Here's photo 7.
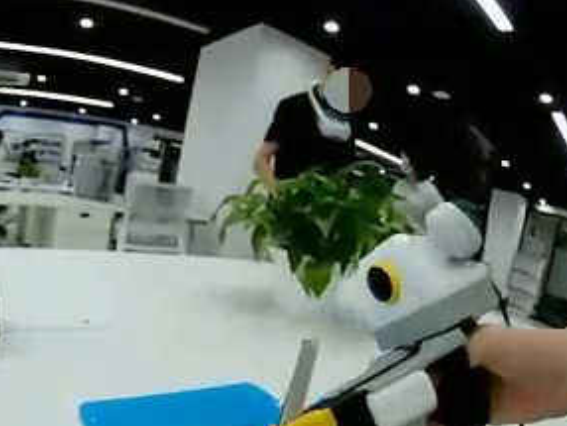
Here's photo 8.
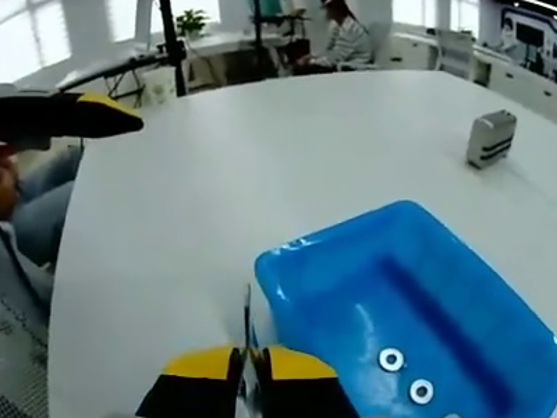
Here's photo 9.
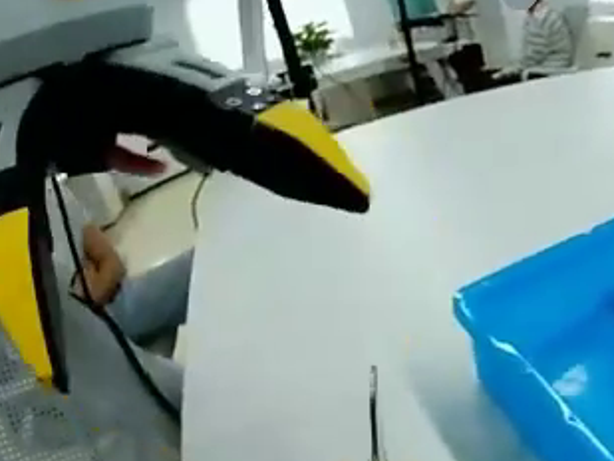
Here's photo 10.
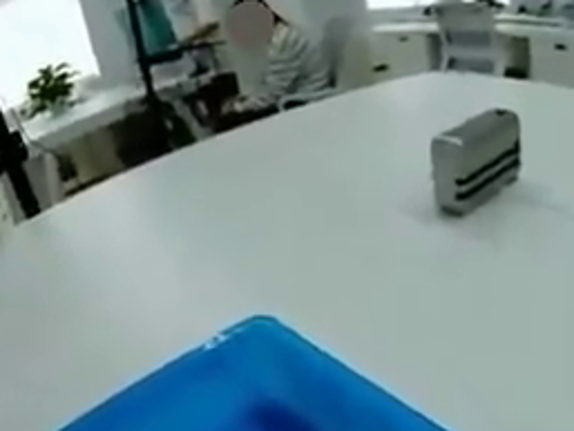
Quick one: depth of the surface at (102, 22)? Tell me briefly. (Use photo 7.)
12.4 ft or so.
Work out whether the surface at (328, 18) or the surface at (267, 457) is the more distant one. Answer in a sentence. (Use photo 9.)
The surface at (328, 18) is the more distant one.
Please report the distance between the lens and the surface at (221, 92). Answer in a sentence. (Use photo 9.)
The surface at (221, 92) sits about 0.5 ft away.
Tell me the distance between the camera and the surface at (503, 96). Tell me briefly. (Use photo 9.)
Maybe 2.2 ft.
